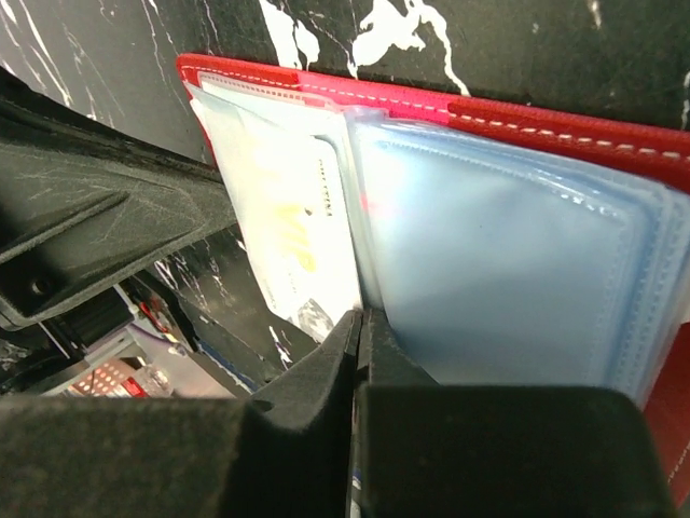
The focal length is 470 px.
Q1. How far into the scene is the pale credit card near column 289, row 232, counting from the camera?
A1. Around 0.142 m.

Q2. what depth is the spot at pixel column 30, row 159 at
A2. Around 0.149 m.

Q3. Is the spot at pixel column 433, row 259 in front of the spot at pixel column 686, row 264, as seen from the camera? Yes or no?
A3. No.

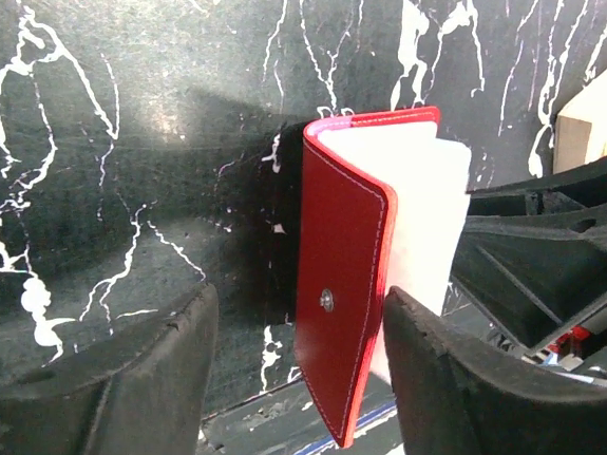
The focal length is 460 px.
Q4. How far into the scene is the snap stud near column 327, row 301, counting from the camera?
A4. Around 0.177 m.

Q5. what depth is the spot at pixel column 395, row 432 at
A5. Around 0.350 m.

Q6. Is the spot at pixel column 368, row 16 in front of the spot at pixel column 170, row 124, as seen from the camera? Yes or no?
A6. No.

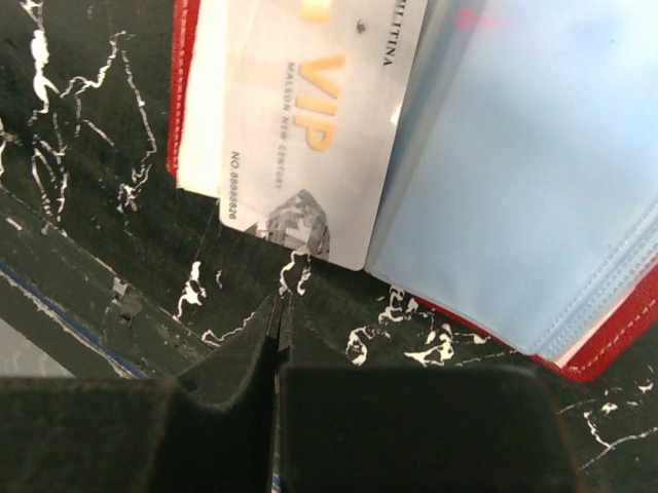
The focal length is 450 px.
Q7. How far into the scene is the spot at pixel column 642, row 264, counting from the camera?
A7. Around 0.112 m.

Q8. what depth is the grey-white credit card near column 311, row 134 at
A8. Around 0.129 m.

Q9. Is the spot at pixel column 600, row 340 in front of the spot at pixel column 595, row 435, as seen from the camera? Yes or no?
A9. Yes.

